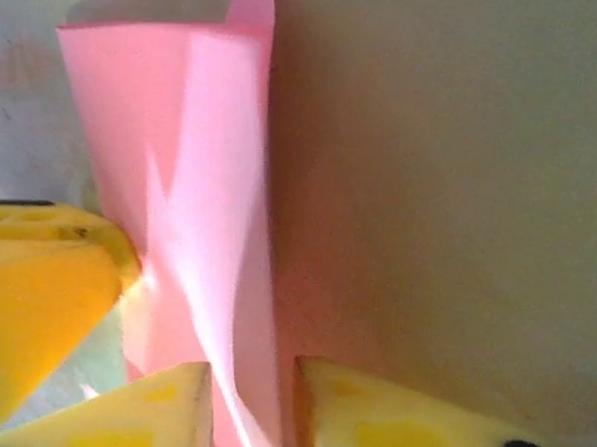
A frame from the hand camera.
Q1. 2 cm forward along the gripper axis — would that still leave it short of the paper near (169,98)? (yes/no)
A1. Yes

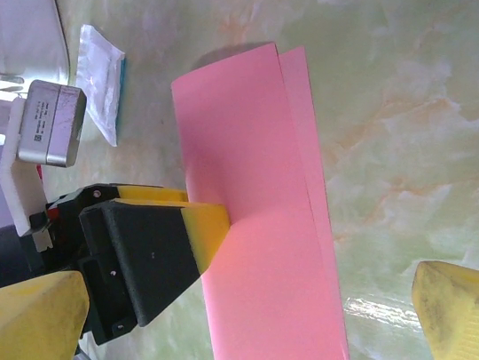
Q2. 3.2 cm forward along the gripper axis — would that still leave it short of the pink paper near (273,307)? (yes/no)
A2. Yes

